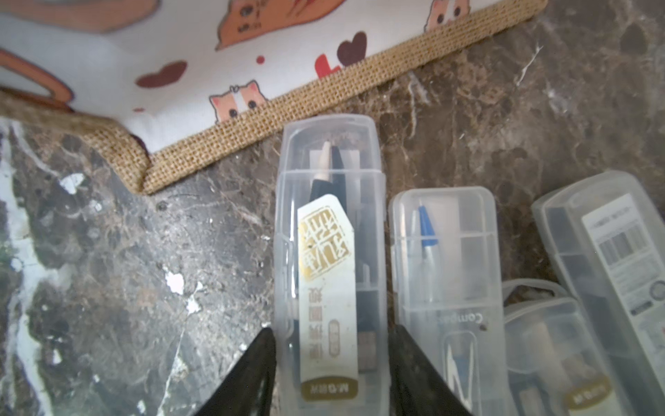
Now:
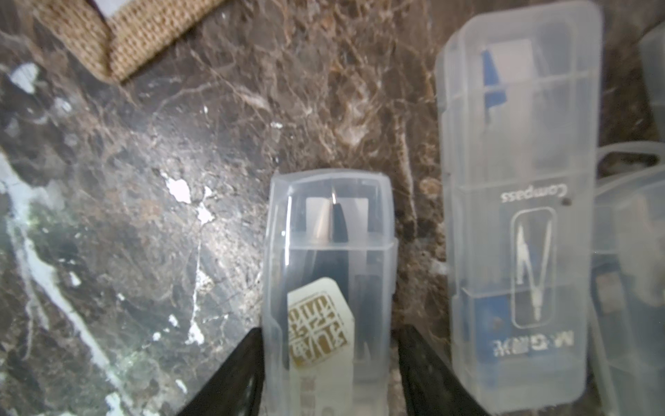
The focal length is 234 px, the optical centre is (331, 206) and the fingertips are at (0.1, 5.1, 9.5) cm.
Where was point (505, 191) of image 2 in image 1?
[436, 315]
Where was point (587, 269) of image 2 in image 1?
[506, 384]
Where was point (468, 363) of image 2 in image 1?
out of view
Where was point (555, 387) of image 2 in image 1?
out of view
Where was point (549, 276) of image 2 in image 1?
[475, 390]
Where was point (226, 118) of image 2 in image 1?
[226, 229]
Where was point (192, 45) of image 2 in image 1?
[209, 174]
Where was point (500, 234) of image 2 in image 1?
[436, 350]
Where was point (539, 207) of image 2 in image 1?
[462, 331]
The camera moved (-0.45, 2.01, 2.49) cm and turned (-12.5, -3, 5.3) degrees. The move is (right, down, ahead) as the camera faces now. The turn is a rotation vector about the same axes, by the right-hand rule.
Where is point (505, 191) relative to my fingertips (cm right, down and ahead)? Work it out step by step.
Match in image 1: (436, 315)
Lens distortion: small, but non-square pixels can throw off triangulation
Depth by eye ≈ 7.5 cm
Right of the camera = (x - centre x) * depth / focal length = (505 - 331) * 7.5 / 234 = 5.6 cm
Down from the camera = (y - centre y) * depth / focal length = (191 - 206) * 7.5 / 234 = -0.5 cm
From the fingertips = (right, down, depth) - fingertips = (5.6, -0.5, 7.5) - (0.1, 5.1, 9.5) = (5.5, -5.6, -2.0) cm
If I closed now, would that point be between the fingertips? no
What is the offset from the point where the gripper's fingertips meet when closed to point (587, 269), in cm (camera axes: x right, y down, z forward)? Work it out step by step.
Match in image 1: (506, 384)
Lens distortion: small
With the camera's turn undone = (506, 384) rotated by (12.5, 3, -5.3) degrees = (515, 304)
Shift in x = 515 - 587 = -72 px
Pixels from centre = 515 - 331 = 184 px
Depth = (focal length * move right - pixels from centre * move ahead) / shift = (234 * (-0.45) - 184 * 2.49) / (-72) = (-105.3 - 458.16) / (-72) = -563.46 / (-72) = 7.8 cm
Right of the camera = (x - centre x) * depth / focal length = (587 - 331) * 7.8 / 234 = 8.5 cm
Down from the camera = (y - centre y) * depth / focal length = (269 - 206) * 7.8 / 234 = 2.1 cm
From the fingertips = (right, down, depth) - fingertips = (8.5, 2.1, 7.8) - (0.1, 5.1, 9.5) = (8.4, -3.0, -1.7) cm
If I closed now, would that point be between the fingertips? no
